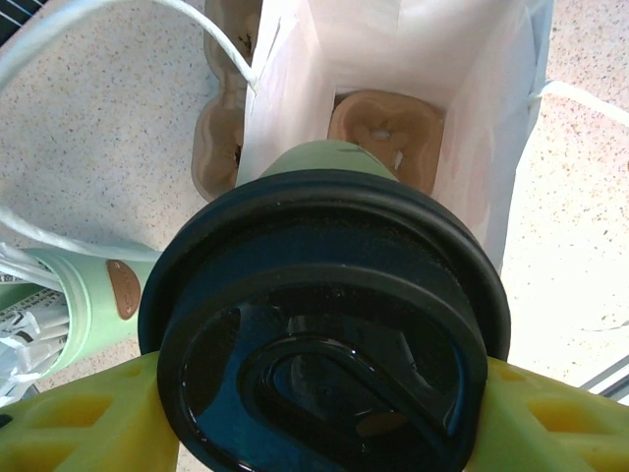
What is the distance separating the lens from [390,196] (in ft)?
0.25

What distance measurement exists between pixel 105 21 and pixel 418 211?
1.707 ft

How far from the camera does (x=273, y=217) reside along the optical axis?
79 millimetres

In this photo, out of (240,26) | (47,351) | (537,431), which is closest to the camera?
(537,431)

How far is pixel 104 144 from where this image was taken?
1.476ft

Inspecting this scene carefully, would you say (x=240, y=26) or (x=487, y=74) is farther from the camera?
(x=240, y=26)

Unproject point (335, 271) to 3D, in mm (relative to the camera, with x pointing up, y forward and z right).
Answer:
(-6, 67, 4)

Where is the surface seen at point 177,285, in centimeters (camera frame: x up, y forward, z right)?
(-1.1, 8.6, -3.1)

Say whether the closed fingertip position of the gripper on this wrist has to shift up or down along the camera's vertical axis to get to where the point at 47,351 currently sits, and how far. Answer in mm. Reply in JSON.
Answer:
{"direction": "down", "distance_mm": 44}

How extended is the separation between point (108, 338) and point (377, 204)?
351 mm

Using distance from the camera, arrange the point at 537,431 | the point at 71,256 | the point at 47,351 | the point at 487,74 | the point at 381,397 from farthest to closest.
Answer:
the point at 71,256 > the point at 47,351 > the point at 487,74 > the point at 381,397 > the point at 537,431

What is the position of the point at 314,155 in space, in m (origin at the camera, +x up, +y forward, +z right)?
(0.026, 0.127, 0.000)

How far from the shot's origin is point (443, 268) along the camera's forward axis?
0.260 ft

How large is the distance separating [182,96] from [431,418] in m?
0.44

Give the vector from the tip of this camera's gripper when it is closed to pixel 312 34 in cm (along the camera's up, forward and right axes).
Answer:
(15.2, 13.1, -0.3)

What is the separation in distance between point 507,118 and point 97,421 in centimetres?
18.6

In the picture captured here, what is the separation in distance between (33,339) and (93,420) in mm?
217

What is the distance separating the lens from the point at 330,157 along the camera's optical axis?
12.5 centimetres

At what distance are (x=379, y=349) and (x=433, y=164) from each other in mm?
316

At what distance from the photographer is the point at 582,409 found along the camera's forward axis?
0.07m

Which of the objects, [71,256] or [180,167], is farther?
[180,167]

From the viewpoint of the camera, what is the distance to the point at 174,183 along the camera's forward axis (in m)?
0.44

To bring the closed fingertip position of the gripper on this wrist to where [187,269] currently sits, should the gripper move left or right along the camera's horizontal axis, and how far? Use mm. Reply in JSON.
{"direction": "left", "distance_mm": 29}

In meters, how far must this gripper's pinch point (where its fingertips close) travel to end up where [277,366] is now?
0.01

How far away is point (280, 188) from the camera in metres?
0.08

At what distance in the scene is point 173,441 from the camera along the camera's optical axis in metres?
0.09
